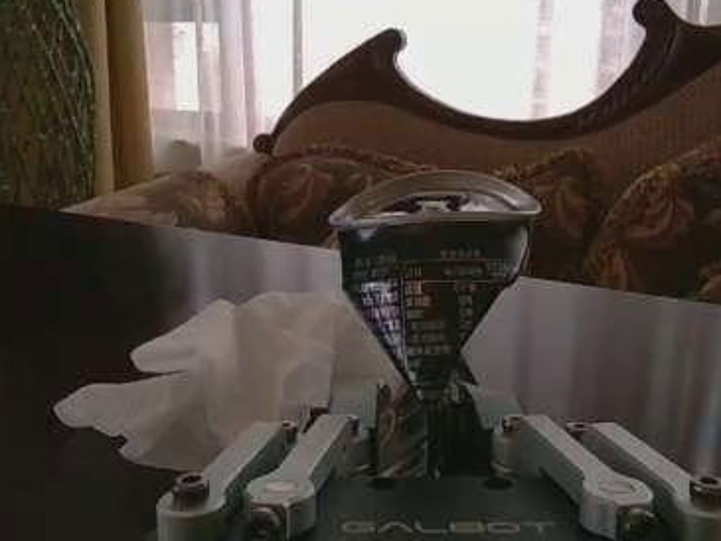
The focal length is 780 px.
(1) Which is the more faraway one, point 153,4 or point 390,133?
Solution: Point 153,4
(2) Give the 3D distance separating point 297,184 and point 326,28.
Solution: 3.1 ft
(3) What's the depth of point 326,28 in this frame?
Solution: 7.6 ft
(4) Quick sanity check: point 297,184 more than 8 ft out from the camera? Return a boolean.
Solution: False
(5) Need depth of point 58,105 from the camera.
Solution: 6.5 ft
